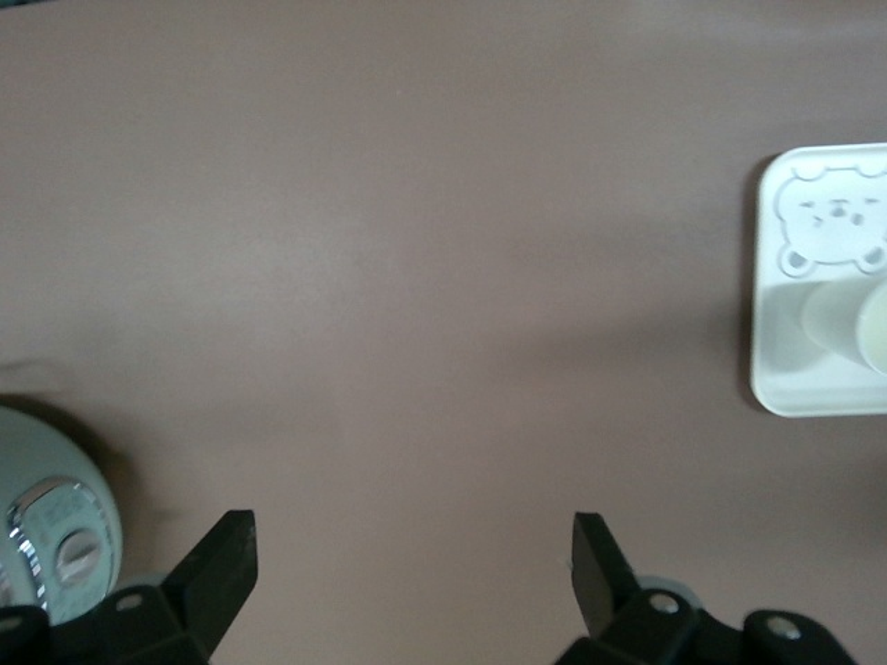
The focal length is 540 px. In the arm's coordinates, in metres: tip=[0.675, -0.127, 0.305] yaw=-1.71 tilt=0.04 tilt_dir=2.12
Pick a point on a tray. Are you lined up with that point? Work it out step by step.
Tray: at (818, 395)
Spot straight below the gripper: (448, 368)
Error right in the picture ~ 0.318 m
Error up in the picture ~ -0.027 m
Picture right, in the arm's axes = (cos(yaw), sin(yaw)) = (cos(-1.71), sin(-1.71)) = (-0.139, -0.990)
Picture up, in the arm's axes = (-sin(yaw), cos(yaw)) = (0.990, -0.139)
Move = error right * picture right + error up * picture up = 0.318 * (-0.139, -0.990) + (-0.027) * (0.990, -0.139) = (-0.071, -0.311) m
Target = tip + move = (0.675, -0.127) + (-0.071, -0.311) = (0.604, -0.438) m
Length of the move = sqrt((-0.071)**2 + (-0.311)**2) = 0.319 m
Lined up (within 0.02 m)? 0.319 >= 0.02, so no
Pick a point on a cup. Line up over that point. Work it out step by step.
Cup: at (837, 322)
Spot straight below the gripper: (448, 368)
Error right in the picture ~ 0.292 m
Error up in the picture ~ 0.042 m
Picture right, in the arm's axes = (cos(yaw), sin(yaw)) = (cos(-1.71), sin(-1.71)) = (-0.139, -0.990)
Picture up, in the arm's axes = (-sin(yaw), cos(yaw)) = (0.990, -0.139)
Move = error right * picture right + error up * picture up = 0.292 * (-0.139, -0.990) + 0.042 * (0.990, -0.139) = (0.001, -0.295) m
Target = tip + move = (0.675, -0.127) + (0.001, -0.295) = (0.676, -0.422) m
Length of the move = sqrt(0.001**2 + (-0.295)**2) = 0.295 m
Lined up before the move (within 0.02 m)? 0.295 >= 0.02, so no
